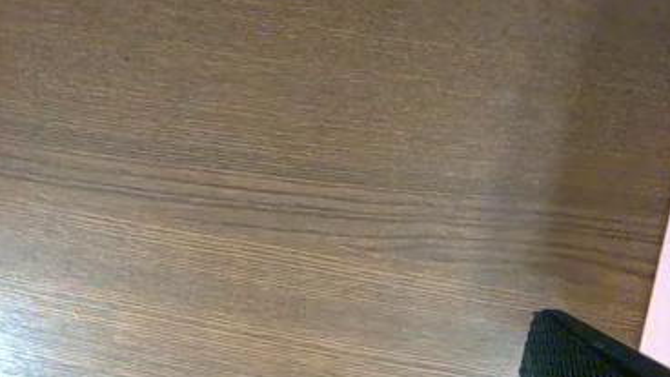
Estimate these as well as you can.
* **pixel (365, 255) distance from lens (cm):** 34.1
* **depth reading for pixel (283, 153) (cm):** 32.9
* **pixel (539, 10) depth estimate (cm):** 32.0
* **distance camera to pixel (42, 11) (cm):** 30.9
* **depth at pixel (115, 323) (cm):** 34.4
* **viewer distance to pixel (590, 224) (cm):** 34.1
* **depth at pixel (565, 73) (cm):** 32.6
